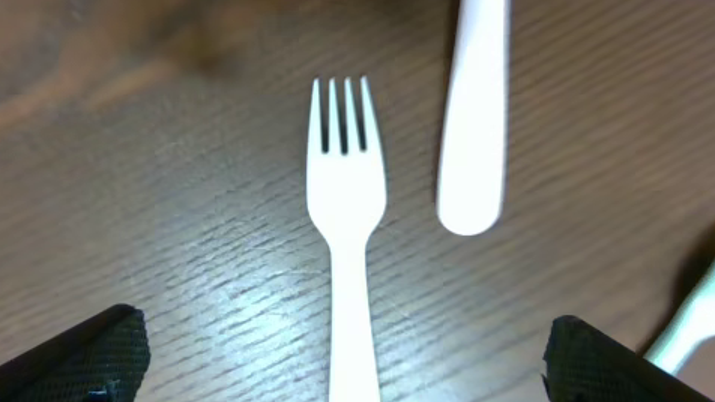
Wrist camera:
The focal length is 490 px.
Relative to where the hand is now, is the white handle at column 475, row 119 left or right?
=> right
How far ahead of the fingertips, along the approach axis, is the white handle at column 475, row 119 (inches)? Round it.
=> roughly 3 in
